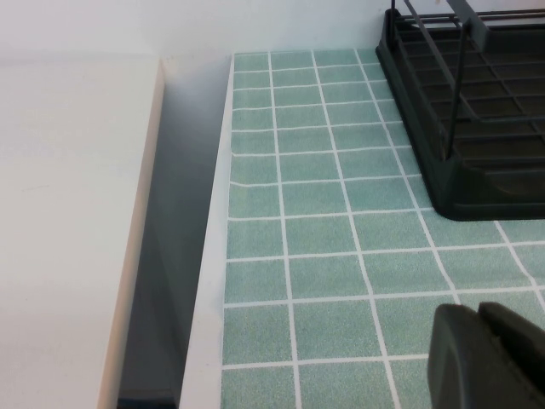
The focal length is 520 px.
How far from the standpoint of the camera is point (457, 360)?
3.65 inches

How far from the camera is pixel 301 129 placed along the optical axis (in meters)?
0.495

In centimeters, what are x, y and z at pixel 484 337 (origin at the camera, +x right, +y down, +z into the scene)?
(3.8, 2.3, 9.5)

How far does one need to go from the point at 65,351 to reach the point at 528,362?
290 millimetres

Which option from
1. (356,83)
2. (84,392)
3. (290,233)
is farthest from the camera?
(356,83)

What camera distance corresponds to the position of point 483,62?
53.7cm

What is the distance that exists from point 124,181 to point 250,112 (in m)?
0.147

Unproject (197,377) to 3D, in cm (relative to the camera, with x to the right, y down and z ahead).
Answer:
(-4.3, 9.4, 29.2)

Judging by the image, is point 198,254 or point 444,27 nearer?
point 444,27

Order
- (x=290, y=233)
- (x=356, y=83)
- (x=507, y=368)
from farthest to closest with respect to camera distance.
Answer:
1. (x=356, y=83)
2. (x=290, y=233)
3. (x=507, y=368)

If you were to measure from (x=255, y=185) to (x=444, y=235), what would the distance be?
0.154 m

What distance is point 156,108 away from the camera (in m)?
0.583

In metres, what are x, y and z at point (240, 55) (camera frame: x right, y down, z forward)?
(-0.042, -0.189, 0.639)

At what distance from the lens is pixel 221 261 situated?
14.21 inches

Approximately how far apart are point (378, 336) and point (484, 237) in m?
0.120

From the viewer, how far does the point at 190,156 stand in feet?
2.422

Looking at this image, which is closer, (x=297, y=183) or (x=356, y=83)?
(x=297, y=183)

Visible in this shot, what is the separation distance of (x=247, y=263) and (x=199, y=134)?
0.396 m

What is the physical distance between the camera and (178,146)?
728mm

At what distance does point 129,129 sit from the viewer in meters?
0.521

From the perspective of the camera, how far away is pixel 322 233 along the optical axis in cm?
37.9

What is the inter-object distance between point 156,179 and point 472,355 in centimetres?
70.2

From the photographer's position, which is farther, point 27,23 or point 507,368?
point 27,23
